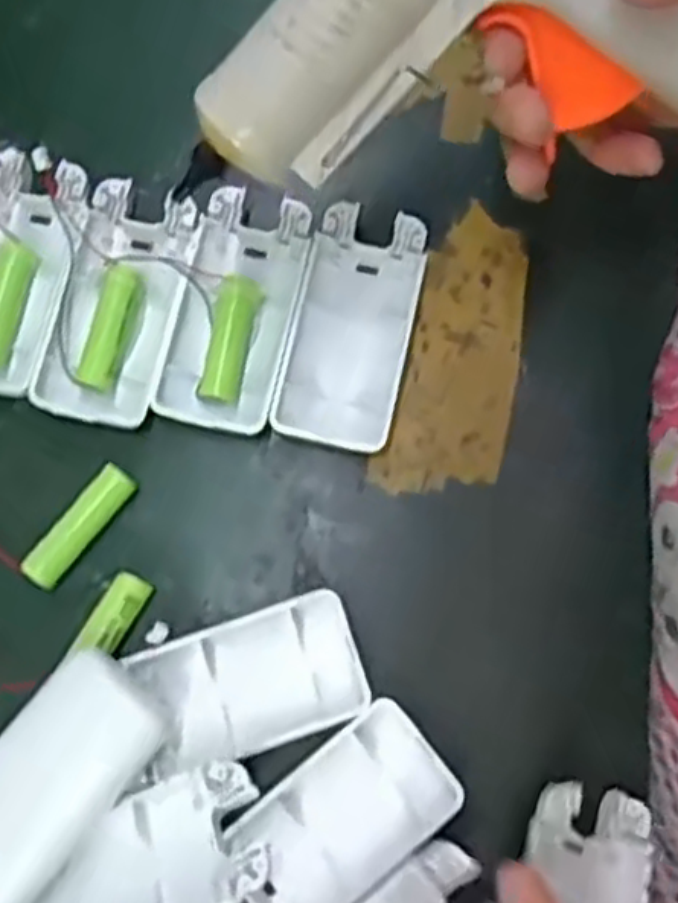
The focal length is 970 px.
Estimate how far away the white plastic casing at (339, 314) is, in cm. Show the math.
Edge pixels: (401, 214), (342, 451)
Actual span ≈ 9.6 cm
Span in the image = √((401 - 342)² + (451 - 214)²) = 244 px
Distance = focal length · actual span / span in the image = 970 · 9.6 / 244 = 38.2 cm
